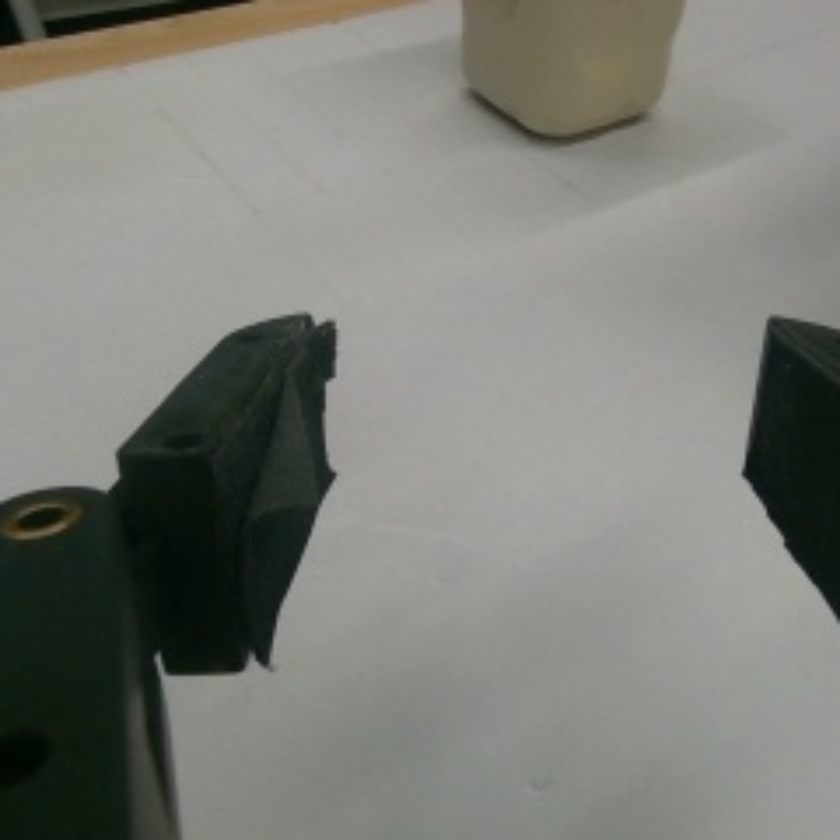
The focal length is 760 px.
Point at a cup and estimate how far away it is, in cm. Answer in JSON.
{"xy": [572, 57], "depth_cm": 31.4}
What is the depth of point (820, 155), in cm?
35.9
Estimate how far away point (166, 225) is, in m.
0.290
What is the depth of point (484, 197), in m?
0.316
